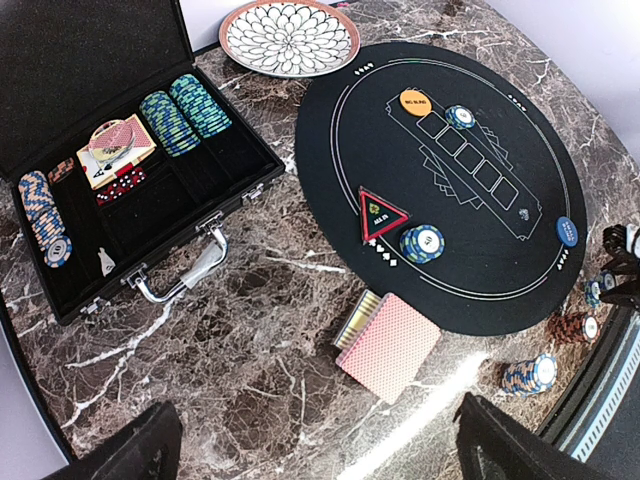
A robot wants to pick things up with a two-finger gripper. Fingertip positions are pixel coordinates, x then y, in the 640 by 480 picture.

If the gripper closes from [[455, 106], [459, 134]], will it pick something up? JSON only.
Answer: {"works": true}

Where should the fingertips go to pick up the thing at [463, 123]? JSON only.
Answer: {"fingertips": [[441, 106], [475, 133]]}

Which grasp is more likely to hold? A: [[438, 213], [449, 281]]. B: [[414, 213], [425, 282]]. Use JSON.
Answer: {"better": "B", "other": "slips"}

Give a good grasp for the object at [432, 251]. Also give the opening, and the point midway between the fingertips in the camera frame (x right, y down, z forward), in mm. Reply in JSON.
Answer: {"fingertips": [[401, 222], [435, 268]], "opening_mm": 66, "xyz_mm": [123, 4, 380]}

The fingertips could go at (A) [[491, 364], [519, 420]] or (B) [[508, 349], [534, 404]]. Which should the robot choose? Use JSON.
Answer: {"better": "B", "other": "misses"}

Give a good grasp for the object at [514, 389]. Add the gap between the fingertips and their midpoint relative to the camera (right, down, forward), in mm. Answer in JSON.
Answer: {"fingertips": [[525, 402], [528, 346]], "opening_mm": 66, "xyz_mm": [248, 153, 320]}

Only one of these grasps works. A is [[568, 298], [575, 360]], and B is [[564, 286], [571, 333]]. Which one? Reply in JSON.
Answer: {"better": "A", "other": "finger_hits_object"}

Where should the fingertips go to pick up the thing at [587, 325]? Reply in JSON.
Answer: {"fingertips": [[570, 305], [574, 353]]}

